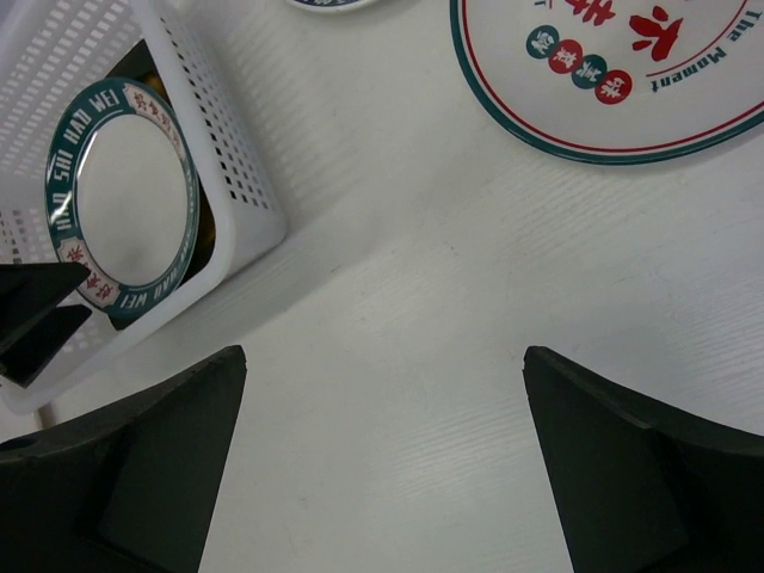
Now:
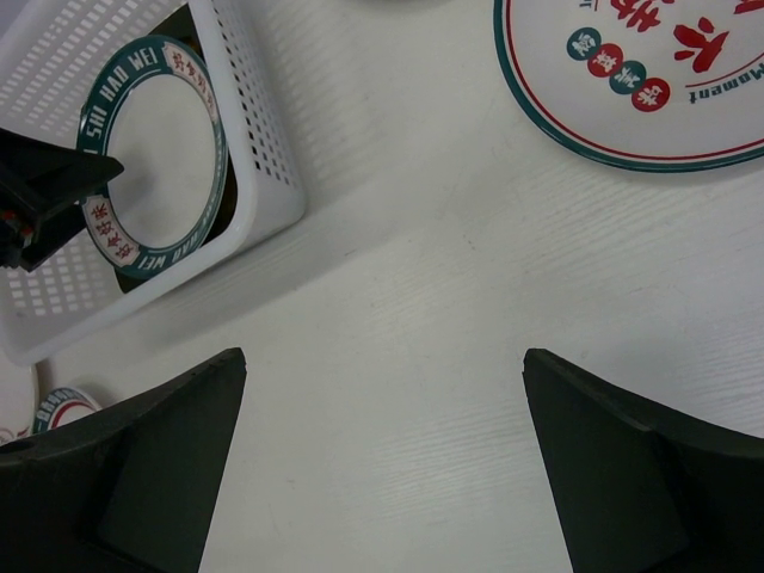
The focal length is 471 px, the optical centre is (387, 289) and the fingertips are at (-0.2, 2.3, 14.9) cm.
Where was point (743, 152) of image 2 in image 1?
[710, 136]
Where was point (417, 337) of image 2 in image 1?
[410, 346]
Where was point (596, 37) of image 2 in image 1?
[554, 34]
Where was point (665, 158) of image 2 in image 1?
[633, 149]
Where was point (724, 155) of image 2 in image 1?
[691, 141]
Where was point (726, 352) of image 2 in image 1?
[713, 334]
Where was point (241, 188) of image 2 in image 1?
[218, 219]
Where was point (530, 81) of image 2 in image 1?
[493, 84]
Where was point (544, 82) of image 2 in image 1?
[508, 84]
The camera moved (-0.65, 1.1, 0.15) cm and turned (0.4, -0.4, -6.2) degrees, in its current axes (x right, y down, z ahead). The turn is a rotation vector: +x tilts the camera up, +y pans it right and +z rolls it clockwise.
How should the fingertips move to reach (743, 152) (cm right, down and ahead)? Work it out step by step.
Same point in image 1: (710, 136)
Lens distortion: small
With the camera's turn undone = (710, 136) rotated by (-0.4, 0.4, 6.2) degrees = (729, 175)
Parallax in y = 175 − 152 = 23 px
Pixels from centre = 175 − 289 = -114 px
Depth = (focal length × move down − pixels from centre × move ahead) / parallax = (471 × 1.1 − (-114) × 0.15) / 23 = (518.1 − (-17.1)) / 23 = 535.2 / 23 = 23.3 cm
Right of the camera ≈ 17.8 cm
Down from the camera ≈ -6.9 cm
Offset = (right, down, depth) − fingertips = (17.8, -6.9, 23.3) − (-0.2, 2.3, 14.9) = (18.0, -9.2, 8.4) cm
Between the fingers? no
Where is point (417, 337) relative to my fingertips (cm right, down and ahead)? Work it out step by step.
Same point in image 1: (410, 346)
Lens distortion: small
With the camera's turn undone = (410, 346) rotated by (-0.4, 0.4, 6.2) degrees = (407, 352)
Parallax in y = 352 − 337 = 15 px
Pixels from centre = 352 − 289 = 63 px
Depth = (focal length × move down − pixels from centre × move ahead) / parallax = (471 × 1.1 − 63 × 0.15) / 15 = (518.1 − 9.45) / 15 = 508.65 / 15 = 33.9 cm
Right of the camera = (x − centre x) × depth / focal length = (417 − 387) × 33.9 / 471 = 2.2 cm
Down from the camera = (y − centre y) × depth / focal length = (337 − 289) × 33.9 / 471 = 3.5 cm
Offset = (right, down, depth) − fingertips = (2.2, 3.5, 33.9) − (-0.2, 2.3, 14.9) = (2.4, 1.2, 19.0) cm
Between the fingers? no
